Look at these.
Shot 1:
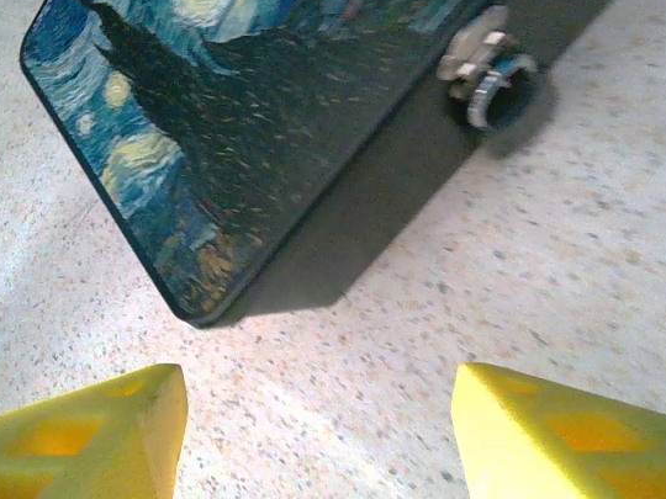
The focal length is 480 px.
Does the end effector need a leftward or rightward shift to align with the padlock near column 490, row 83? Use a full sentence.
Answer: Relative to the gripper, the padlock near column 490, row 83 is on the right.
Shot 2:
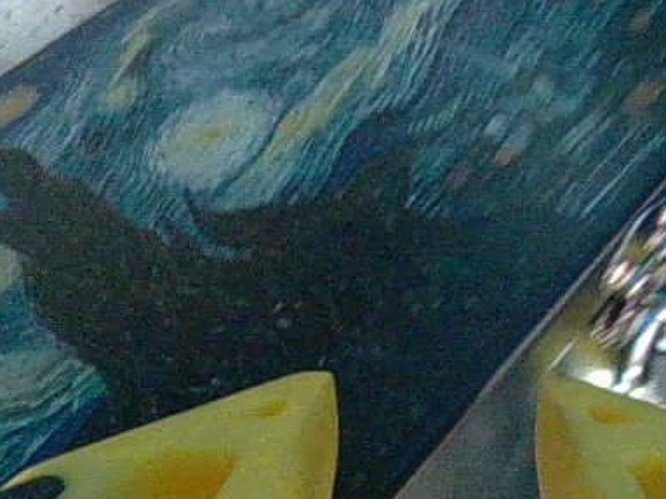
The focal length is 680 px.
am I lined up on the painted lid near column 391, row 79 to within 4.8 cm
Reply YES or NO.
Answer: YES
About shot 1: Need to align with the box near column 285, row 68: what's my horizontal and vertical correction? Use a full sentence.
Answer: The in-plane displacement between the gripper axis and the box near column 285, row 68 amounts to 1.0 cm to the left and 4.5 cm up.
